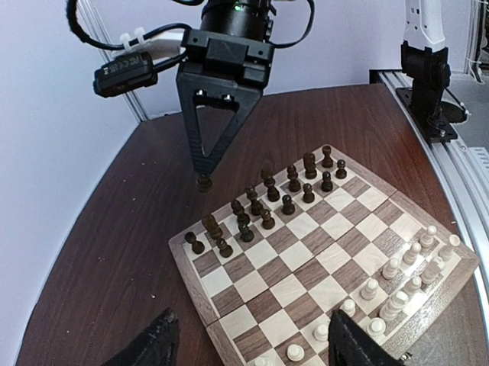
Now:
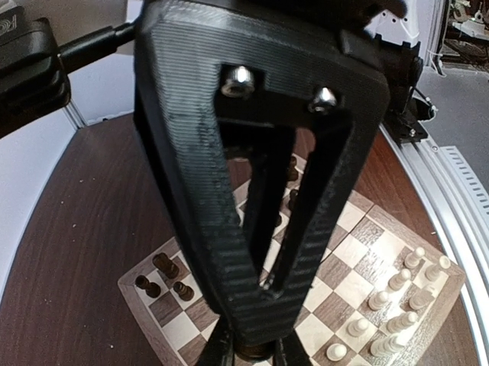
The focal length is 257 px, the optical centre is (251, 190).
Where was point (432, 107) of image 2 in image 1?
[466, 112]
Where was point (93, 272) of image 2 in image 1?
[147, 236]
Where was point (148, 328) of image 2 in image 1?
[189, 278]
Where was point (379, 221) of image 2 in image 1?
[400, 204]
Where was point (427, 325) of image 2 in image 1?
[436, 300]
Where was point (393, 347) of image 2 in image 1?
[395, 302]
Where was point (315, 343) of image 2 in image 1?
[330, 301]
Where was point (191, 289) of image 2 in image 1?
[231, 248]
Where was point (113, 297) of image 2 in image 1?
[162, 256]
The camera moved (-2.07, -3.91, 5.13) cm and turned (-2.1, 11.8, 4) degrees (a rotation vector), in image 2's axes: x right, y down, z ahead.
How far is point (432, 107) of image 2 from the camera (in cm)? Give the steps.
In image 1: (466, 112)
Lens distortion: too large to triangulate
Estimated depth ≈ 41.1 cm
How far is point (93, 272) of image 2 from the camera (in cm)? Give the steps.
In image 1: (147, 236)
Lens distortion: too large to triangulate
Estimated depth ≈ 30.4 cm
